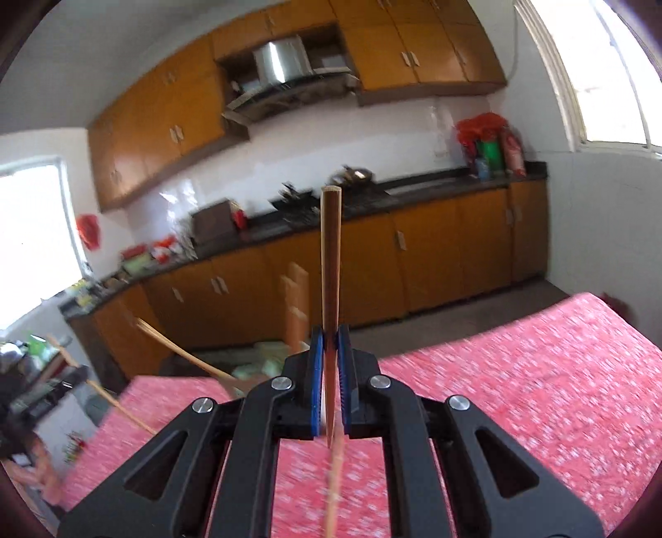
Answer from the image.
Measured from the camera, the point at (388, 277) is 1483 millimeters away.
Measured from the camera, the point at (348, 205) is 1544 millimeters away.
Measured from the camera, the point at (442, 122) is 1629 millimeters away.
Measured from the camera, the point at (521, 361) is 328 millimeters away.
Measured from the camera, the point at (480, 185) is 1272 millimeters away.
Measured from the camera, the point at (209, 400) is 66 millimeters away.
